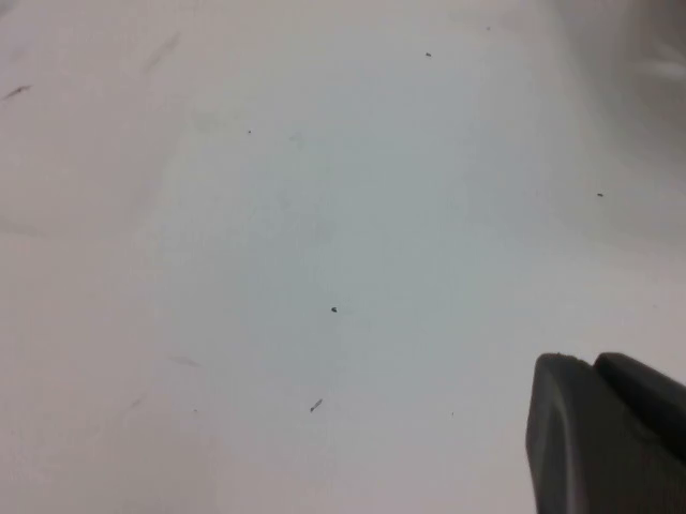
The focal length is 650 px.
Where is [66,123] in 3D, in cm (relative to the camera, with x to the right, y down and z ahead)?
(-16.5, -9.0, 39.8)

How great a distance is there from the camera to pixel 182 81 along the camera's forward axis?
43.9 cm

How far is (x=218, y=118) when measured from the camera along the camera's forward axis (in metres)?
0.408

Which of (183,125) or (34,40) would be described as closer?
(183,125)

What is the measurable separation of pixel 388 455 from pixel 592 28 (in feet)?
1.416

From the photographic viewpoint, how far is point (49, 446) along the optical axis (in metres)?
0.237

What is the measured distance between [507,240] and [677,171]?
12.7 cm

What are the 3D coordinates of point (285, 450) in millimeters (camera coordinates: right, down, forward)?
(-20, 65, 238)

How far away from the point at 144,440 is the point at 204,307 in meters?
0.069

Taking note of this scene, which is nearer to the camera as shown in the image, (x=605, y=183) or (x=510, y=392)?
(x=510, y=392)

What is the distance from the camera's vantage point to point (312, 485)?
0.228m

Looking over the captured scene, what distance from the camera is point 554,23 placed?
0.530 m

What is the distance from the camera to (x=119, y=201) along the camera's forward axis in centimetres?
34.3

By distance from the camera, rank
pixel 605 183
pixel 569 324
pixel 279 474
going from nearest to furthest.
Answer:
pixel 279 474 → pixel 569 324 → pixel 605 183

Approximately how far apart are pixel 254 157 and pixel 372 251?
0.103m

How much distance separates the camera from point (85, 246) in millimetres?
317

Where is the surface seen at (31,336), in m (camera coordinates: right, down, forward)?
(-0.129, 0.027, 0.275)

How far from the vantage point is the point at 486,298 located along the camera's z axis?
11.75 inches

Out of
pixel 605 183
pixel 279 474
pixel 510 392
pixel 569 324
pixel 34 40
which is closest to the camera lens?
pixel 279 474

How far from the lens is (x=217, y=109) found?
41.5cm

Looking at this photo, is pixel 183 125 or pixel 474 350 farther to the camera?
pixel 183 125

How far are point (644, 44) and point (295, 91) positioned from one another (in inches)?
11.02

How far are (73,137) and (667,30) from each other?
18.11 inches
